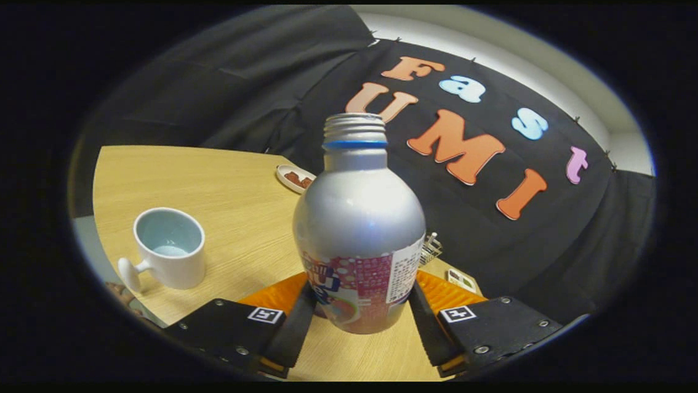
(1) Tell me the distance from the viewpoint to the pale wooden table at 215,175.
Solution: 43.1 centimetres
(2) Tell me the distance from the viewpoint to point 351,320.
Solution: 10.4 centimetres
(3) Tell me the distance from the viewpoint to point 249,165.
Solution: 64.4 centimetres
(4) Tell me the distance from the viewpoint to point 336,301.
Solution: 9.7 centimetres
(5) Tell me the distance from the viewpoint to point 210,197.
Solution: 35.0 centimetres
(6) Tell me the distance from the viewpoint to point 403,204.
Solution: 8.7 centimetres
